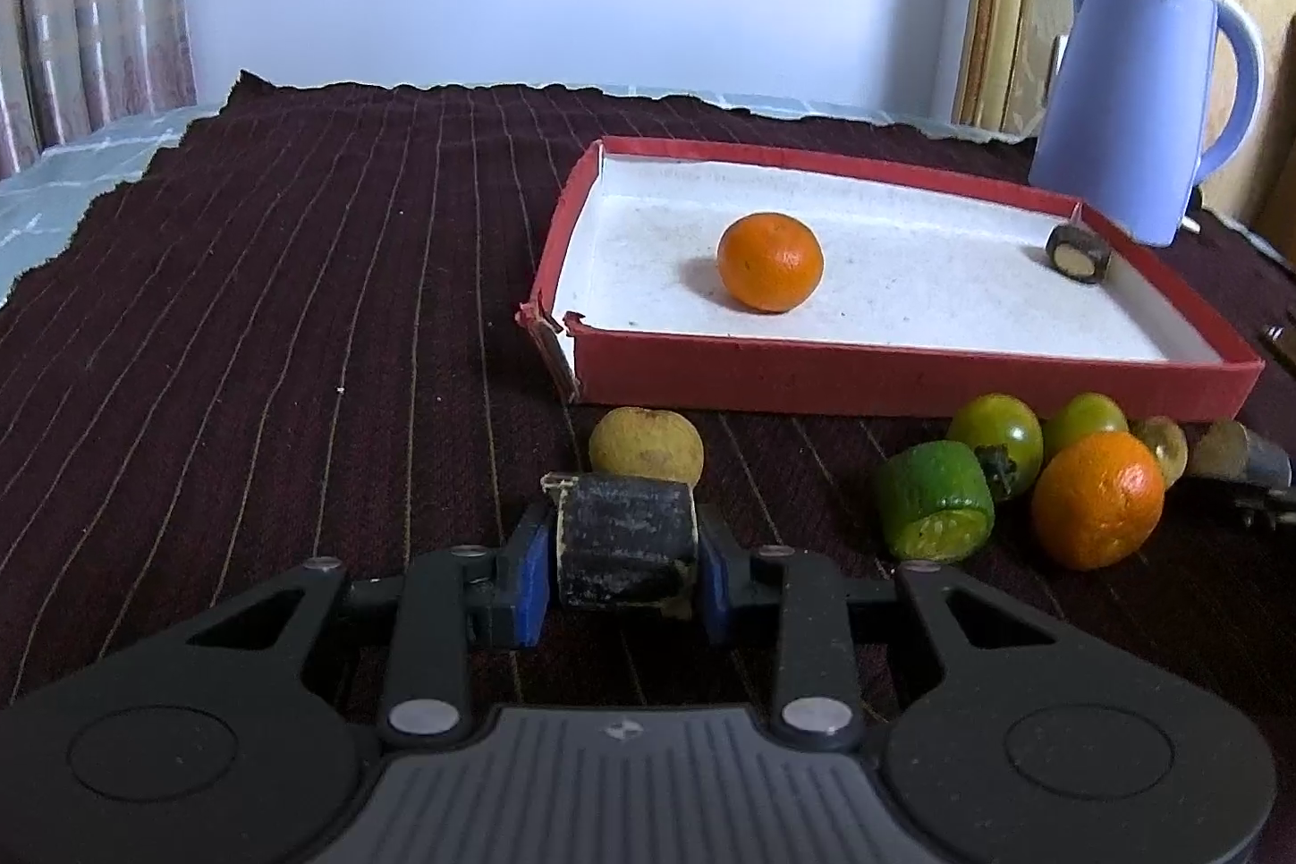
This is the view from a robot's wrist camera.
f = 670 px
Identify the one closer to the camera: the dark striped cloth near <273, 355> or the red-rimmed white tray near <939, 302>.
The dark striped cloth.
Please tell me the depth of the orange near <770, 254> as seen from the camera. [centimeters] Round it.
Approximately 26 centimeters.
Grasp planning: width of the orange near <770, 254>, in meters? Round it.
Approximately 0.04 meters.
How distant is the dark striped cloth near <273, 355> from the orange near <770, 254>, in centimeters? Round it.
Approximately 20 centimeters.
